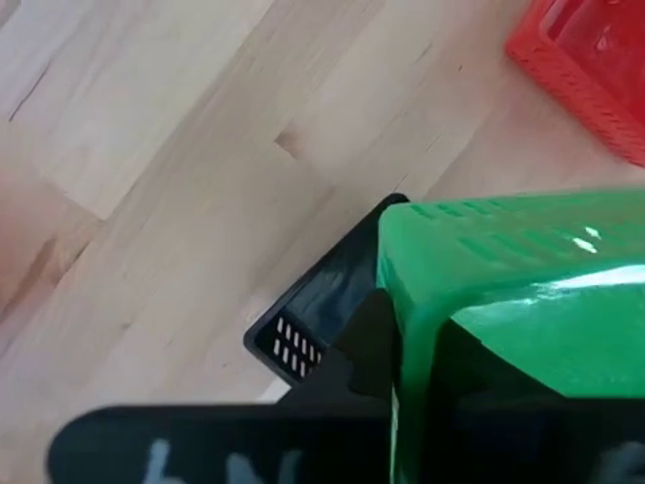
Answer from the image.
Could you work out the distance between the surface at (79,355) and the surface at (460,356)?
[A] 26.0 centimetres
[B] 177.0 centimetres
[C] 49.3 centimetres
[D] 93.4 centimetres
A
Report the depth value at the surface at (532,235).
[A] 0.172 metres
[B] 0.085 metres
B
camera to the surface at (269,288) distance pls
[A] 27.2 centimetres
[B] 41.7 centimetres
A
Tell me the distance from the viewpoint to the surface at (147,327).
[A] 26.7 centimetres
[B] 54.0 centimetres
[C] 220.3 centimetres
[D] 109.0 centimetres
A
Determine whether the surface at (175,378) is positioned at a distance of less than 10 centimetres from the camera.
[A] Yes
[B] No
B
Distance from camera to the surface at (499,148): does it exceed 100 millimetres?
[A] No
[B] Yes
B
